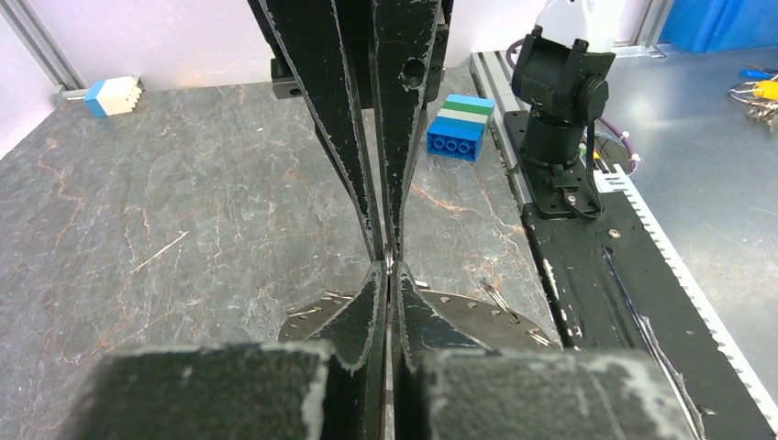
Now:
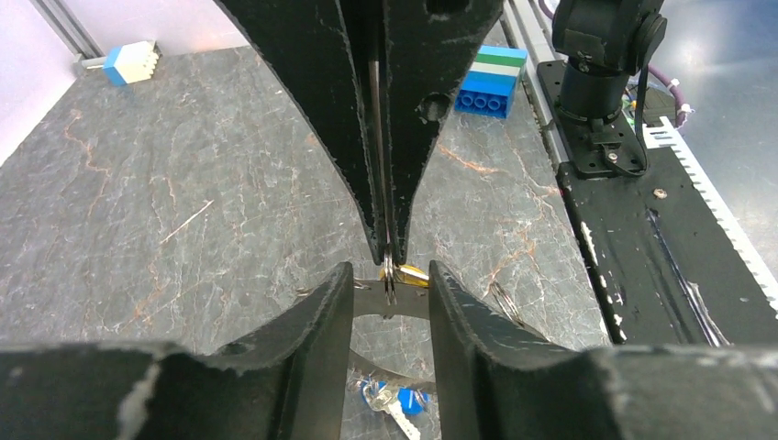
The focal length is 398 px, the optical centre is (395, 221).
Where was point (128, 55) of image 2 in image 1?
[111, 88]
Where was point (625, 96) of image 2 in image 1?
[582, 145]
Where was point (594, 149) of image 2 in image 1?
[554, 192]
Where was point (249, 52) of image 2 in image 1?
[232, 91]
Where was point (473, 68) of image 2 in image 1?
[444, 116]
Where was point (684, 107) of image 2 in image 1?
[634, 157]
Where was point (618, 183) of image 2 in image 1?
[577, 224]
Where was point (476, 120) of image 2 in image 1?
[447, 162]
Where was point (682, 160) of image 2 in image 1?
[633, 204]
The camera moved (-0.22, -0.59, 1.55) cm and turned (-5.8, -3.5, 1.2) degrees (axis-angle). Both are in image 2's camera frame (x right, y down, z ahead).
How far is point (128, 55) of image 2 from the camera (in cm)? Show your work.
In image 1: (111, 88)
Lens distortion: small
Corrected for the turn = (111, 88) rotated by (5.8, 3.5, -1.2) degrees = (133, 54)
Parallax in x = 133 - 128 = 5 px, too small to triangulate
Depth ≈ 62.2 cm
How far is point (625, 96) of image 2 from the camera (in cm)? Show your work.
In image 1: (582, 145)
Lens distortion: small
Corrected for the turn = (582, 145) rotated by (5.8, 3.5, -1.2) degrees = (616, 95)
Parallax in x = 616 - 625 = -9 px, too small to triangulate
Depth ≈ 44.4 cm
